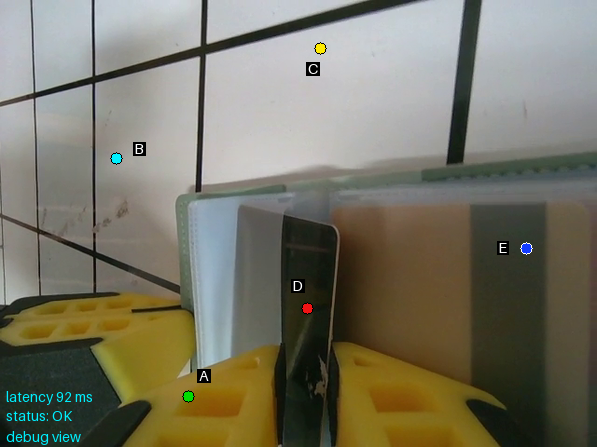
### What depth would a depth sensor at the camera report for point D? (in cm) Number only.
9.5

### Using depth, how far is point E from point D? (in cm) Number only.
5.1

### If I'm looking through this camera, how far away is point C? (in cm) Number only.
10.9

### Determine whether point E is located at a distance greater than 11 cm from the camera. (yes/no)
No

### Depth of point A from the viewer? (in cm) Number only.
6.9

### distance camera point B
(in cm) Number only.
19.4

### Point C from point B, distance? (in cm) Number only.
13.4

